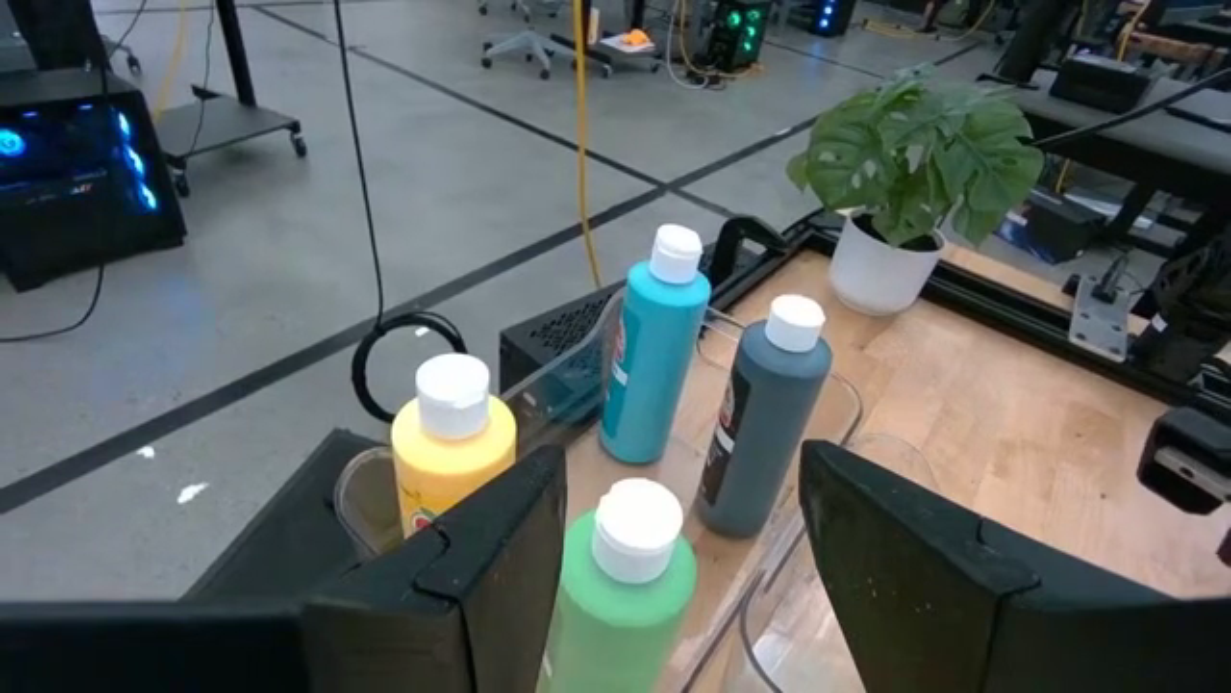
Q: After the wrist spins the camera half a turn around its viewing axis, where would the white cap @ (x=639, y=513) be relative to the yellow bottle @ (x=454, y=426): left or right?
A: left
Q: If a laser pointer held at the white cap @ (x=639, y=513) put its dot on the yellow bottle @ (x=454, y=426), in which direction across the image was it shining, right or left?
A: left
